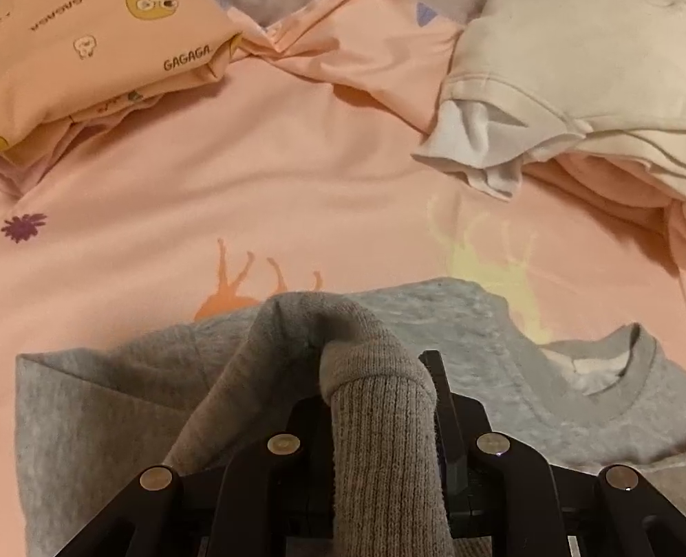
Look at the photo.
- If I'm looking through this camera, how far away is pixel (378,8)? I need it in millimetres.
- Relative to the camera, pixel (378,8) sits at a depth of 278 mm.
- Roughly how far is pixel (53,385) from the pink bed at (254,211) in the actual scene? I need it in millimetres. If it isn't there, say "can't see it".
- The real-world distance between pixel (53,385) and the pink bed at (254,211) is approximately 132 mm.
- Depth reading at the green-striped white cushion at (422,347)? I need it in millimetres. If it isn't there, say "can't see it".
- can't see it
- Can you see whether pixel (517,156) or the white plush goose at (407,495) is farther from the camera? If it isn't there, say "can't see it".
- can't see it
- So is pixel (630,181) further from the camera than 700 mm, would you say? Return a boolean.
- False
